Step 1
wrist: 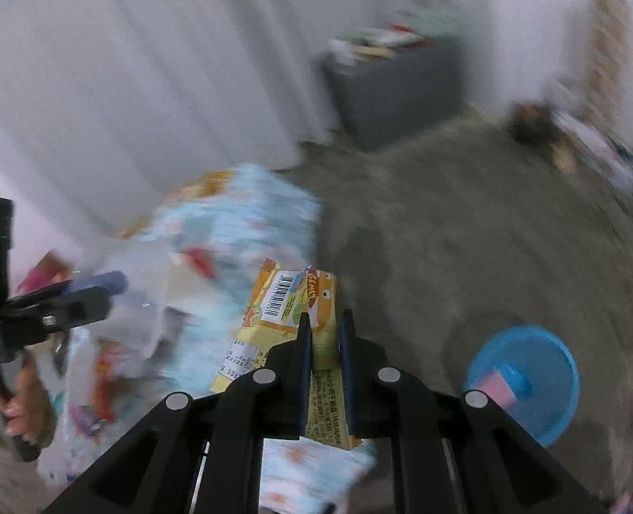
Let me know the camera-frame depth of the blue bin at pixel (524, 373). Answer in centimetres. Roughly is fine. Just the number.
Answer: 54
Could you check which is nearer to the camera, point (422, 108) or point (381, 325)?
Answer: point (381, 325)
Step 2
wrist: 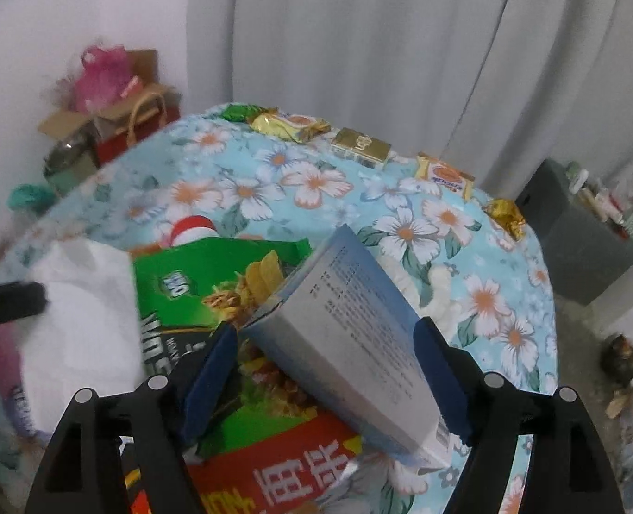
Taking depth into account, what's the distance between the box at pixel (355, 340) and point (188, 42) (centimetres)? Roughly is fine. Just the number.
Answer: 107
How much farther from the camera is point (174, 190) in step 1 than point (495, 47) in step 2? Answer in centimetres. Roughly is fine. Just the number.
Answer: 66
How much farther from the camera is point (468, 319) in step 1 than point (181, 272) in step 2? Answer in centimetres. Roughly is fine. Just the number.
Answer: 56
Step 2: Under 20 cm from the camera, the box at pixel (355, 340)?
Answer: Yep
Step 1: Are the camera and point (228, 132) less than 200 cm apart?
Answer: Yep
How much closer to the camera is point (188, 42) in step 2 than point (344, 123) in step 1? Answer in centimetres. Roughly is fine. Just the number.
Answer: 51
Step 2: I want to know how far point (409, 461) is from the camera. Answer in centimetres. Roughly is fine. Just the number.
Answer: 12
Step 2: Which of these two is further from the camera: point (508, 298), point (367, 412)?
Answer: point (508, 298)
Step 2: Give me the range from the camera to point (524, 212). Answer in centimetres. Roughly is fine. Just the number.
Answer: 93
